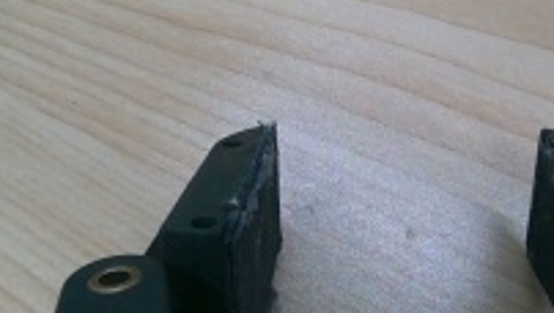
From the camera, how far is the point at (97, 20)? 5.6 inches
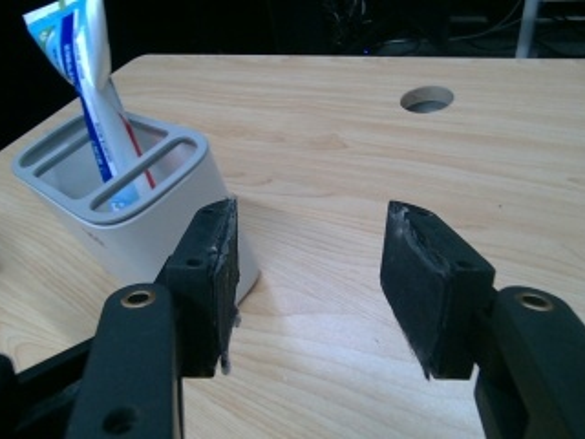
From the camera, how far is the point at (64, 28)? 8.9 inches
